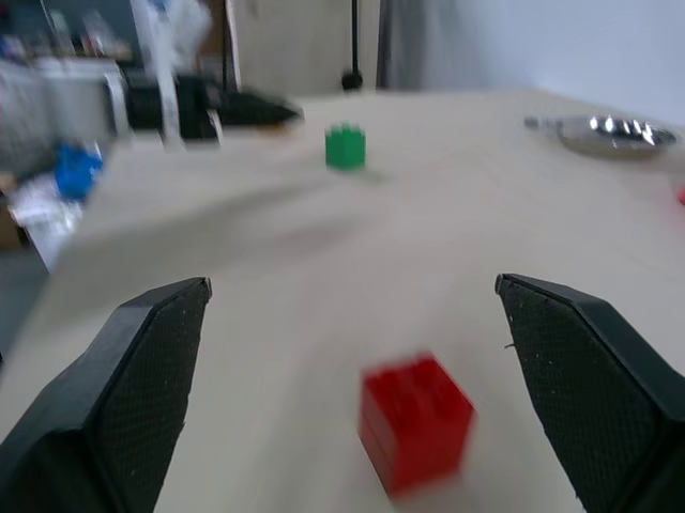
Of pixel 417,374 and pixel 244,200, the camera is farther from pixel 244,200.
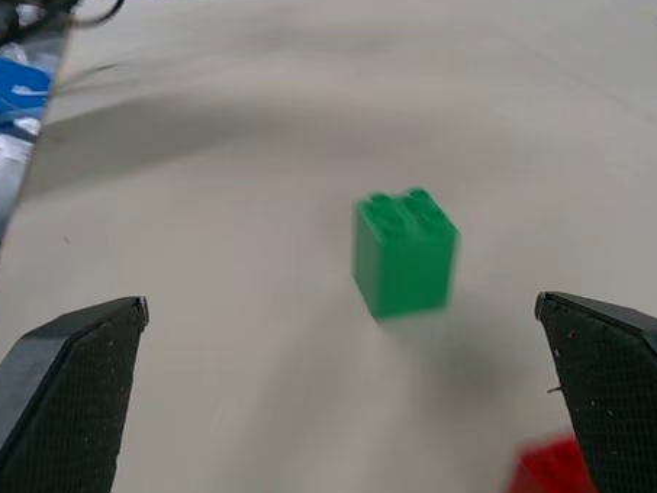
Of pixel 119,416 and pixel 427,319, the camera is farther from pixel 427,319.
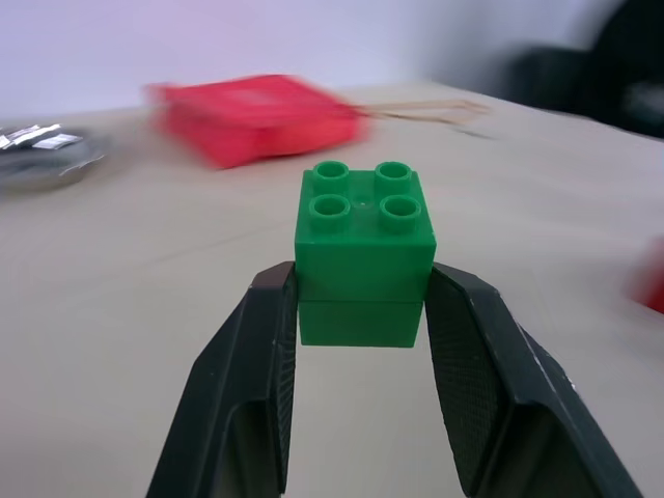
Of pixel 77,188 and pixel 352,121, the camera is farther from pixel 352,121.
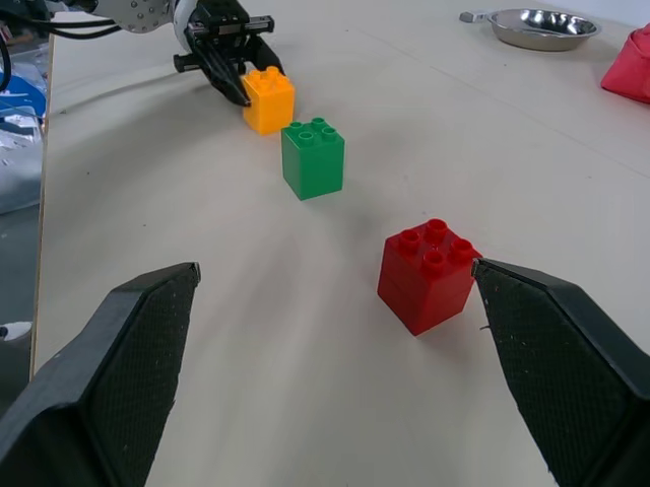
Of pixel 250,18 and pixel 453,347, the camera is farther from pixel 250,18.
